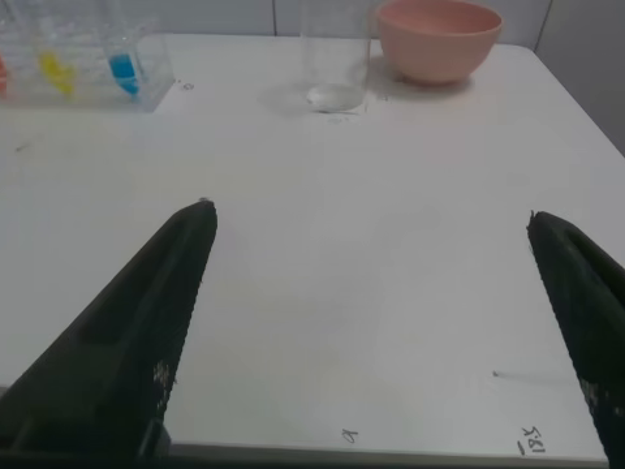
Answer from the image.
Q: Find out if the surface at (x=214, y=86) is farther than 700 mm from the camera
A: No
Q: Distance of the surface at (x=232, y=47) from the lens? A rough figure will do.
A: 62 cm
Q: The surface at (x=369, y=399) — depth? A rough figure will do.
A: 23 cm
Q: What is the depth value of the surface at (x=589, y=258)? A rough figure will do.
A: 9 cm
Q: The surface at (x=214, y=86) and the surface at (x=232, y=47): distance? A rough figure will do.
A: 14 cm
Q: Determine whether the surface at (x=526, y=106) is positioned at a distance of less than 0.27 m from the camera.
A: No
